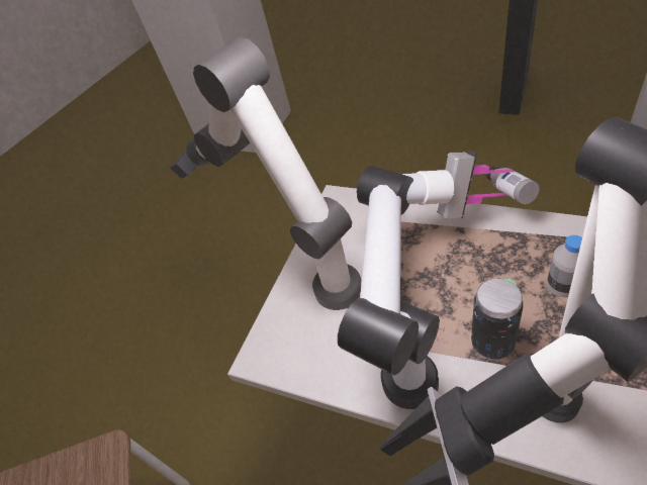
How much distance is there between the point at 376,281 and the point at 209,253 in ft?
5.968

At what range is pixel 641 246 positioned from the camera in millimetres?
385

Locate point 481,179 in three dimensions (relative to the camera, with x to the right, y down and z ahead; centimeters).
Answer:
(77.1, -30.8, 237.2)

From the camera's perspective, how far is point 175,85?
2680 millimetres

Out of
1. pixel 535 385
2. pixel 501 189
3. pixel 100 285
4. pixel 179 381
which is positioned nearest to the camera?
pixel 535 385

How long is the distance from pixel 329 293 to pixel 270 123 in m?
0.376

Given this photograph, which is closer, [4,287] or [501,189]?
[501,189]

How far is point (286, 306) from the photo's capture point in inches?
40.08

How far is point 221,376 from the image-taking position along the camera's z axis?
1.923 meters

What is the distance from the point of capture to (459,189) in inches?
37.02

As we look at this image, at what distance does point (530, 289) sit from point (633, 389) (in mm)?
235

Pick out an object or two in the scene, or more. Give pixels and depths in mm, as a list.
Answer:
- bottle (515, 185): 951 mm
- jar (496, 318): 765 mm

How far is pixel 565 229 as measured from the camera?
3.327 feet

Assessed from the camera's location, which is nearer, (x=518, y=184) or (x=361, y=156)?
(x=518, y=184)

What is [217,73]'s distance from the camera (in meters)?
0.682

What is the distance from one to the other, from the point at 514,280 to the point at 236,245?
164.5cm

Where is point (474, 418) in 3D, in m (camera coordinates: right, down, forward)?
(0.137, 0.160, 0.442)

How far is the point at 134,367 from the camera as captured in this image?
2028mm
